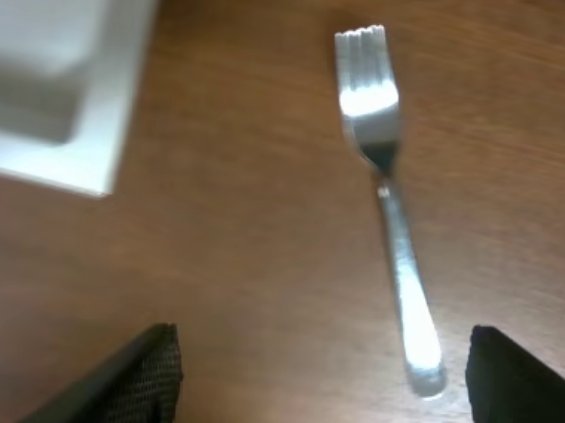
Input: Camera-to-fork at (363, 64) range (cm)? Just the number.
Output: 24.2
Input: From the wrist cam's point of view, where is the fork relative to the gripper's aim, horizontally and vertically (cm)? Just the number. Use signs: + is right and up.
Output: (+2.1, +2.0)
